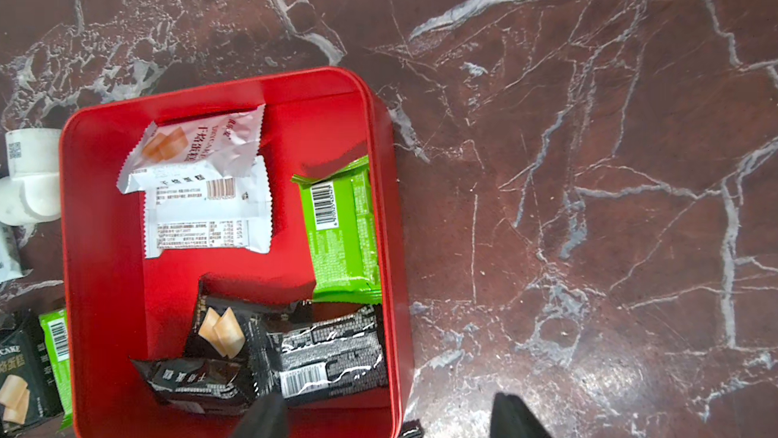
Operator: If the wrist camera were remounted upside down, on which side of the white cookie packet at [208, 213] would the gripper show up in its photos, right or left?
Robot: left
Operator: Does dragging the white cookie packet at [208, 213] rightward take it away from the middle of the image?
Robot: no
